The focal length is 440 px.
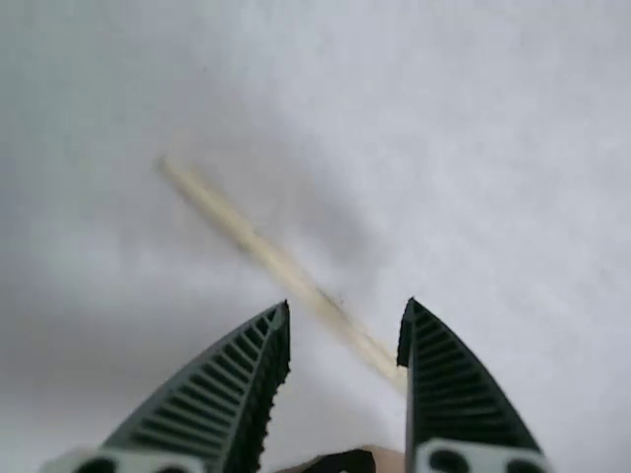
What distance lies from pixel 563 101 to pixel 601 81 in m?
0.010

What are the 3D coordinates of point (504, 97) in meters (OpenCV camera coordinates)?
(0.049, -0.036, 0.117)

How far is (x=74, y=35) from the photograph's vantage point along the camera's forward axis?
0.108m

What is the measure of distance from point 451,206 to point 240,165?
0.062m

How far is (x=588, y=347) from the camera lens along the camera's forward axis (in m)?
0.154

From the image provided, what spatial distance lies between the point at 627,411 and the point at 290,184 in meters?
0.156

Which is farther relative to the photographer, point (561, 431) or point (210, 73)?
point (561, 431)

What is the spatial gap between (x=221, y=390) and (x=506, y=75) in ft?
0.336

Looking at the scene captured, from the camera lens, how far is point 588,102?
0.387 feet

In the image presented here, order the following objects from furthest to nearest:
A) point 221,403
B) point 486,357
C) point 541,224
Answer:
1. point 486,357
2. point 541,224
3. point 221,403

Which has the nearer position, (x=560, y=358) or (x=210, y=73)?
(x=210, y=73)

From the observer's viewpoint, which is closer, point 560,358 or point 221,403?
point 221,403

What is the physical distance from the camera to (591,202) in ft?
0.429

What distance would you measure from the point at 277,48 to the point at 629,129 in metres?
0.096

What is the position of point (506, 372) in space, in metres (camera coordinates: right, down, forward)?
(0.068, 0.049, 0.159)

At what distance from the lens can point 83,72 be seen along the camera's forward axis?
0.112 meters

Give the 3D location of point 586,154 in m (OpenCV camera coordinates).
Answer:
(0.075, -0.023, 0.124)

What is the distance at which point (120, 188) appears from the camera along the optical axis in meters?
0.126

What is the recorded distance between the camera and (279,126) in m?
0.119

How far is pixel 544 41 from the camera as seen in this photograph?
111 millimetres

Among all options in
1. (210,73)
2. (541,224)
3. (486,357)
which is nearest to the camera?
(210,73)

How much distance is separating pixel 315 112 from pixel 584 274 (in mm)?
99

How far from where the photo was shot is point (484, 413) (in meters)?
0.087
